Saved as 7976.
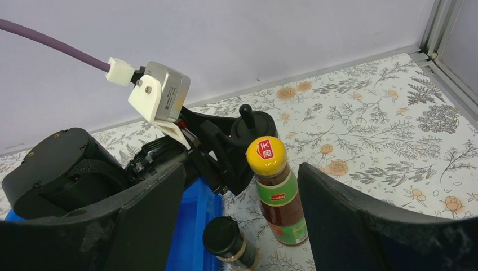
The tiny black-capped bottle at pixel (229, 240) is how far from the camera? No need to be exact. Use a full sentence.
From the viewpoint of this photo, the tiny black-capped bottle at pixel (229, 240) is 0.25 metres away.
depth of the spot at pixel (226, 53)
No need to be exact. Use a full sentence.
The depth of the spot at pixel (226, 53) is 0.51 metres.
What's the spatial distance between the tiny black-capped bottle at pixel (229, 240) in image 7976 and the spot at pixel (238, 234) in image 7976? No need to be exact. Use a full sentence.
Going straight from the tiny black-capped bottle at pixel (229, 240) in image 7976 to the spot at pixel (238, 234) in image 7976 covers 0.01 metres.
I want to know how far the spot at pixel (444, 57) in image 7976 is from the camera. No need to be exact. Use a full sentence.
Looking through the camera, the spot at pixel (444, 57) in image 7976 is about 0.49 metres away.
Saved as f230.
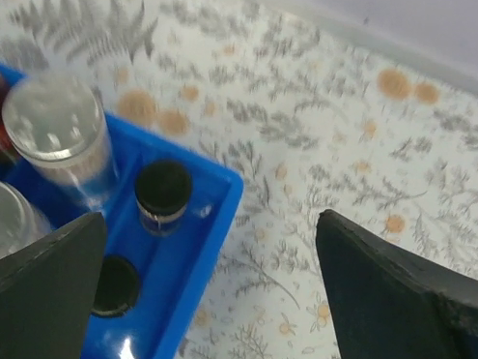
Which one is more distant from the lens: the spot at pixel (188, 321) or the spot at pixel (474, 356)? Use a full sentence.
Checking the spot at pixel (188, 321) against the spot at pixel (474, 356), the farther from the camera turns out to be the spot at pixel (188, 321).
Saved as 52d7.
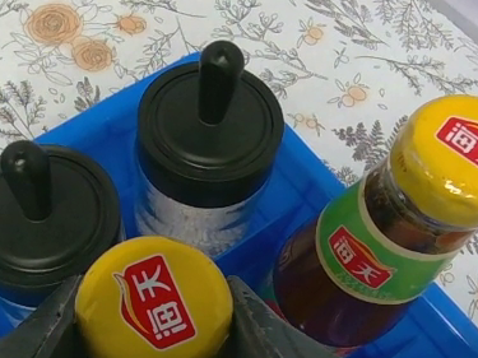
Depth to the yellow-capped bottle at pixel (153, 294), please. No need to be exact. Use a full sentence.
The yellow-capped bottle at pixel (153, 294) lies at roughly 0.11 metres from the camera.
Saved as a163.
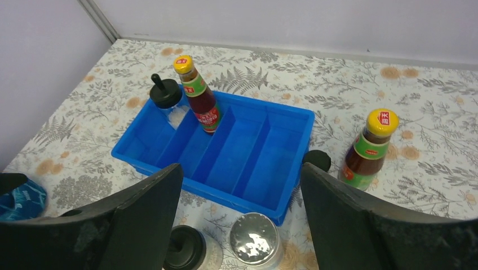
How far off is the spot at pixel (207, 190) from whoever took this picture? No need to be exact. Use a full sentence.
The distance between the lens and the spot at pixel (207, 190) is 0.39 metres.
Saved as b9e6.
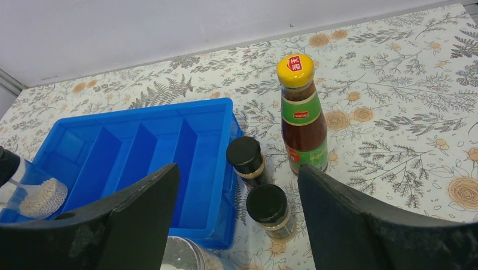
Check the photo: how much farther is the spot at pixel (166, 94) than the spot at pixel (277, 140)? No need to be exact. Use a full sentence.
From the camera, the spot at pixel (166, 94) is more distant than the spot at pixel (277, 140) by 0.15 metres.
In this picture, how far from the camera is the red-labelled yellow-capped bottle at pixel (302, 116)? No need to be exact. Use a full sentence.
From where the picture was taken, the red-labelled yellow-capped bottle at pixel (302, 116) is about 0.26 metres away.
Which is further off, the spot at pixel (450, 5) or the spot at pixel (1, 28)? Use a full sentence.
Of the spot at pixel (450, 5) and the spot at pixel (1, 28), the one with the larger depth is the spot at pixel (1, 28).
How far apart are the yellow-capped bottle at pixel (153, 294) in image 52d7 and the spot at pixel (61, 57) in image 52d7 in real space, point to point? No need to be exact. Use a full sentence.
From the yellow-capped bottle at pixel (153, 294) in image 52d7 to the spot at pixel (61, 57) in image 52d7 it is 0.31 metres.
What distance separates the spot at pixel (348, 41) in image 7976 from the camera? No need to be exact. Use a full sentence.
Along the camera's viewing axis, the spot at pixel (348, 41) in image 7976 is 0.51 metres out.
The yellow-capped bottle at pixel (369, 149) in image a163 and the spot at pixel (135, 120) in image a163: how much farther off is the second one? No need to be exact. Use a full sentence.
The depth of the spot at pixel (135, 120) in image a163 minus the depth of the yellow-capped bottle at pixel (369, 149) in image a163 comes out to 0.20 metres.
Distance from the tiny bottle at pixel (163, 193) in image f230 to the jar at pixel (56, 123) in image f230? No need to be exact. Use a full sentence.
The jar at pixel (56, 123) in image f230 and the tiny bottle at pixel (163, 193) in image f230 are 0.09 metres apart.
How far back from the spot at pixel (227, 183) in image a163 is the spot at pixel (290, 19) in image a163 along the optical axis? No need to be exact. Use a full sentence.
Behind the spot at pixel (227, 183) in image a163, at a greater camera distance, sits the spot at pixel (290, 19) in image a163, by 0.11 metres.
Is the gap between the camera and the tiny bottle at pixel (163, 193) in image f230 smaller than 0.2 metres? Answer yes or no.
No
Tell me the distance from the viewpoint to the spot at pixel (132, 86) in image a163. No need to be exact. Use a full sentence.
Looking through the camera, the spot at pixel (132, 86) in image a163 is about 0.70 metres away.
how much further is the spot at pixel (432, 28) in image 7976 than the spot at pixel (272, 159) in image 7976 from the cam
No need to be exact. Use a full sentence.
Seen from the camera, the spot at pixel (432, 28) in image 7976 lies further off than the spot at pixel (272, 159) in image 7976 by about 0.28 metres.
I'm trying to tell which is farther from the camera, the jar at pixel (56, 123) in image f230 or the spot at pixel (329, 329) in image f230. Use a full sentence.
When the jar at pixel (56, 123) in image f230 and the spot at pixel (329, 329) in image f230 are compared by camera distance, the farther is the spot at pixel (329, 329) in image f230.
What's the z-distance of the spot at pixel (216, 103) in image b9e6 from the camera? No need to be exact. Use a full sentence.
Seen from the camera, the spot at pixel (216, 103) in image b9e6 lies at a depth of 0.38 metres.
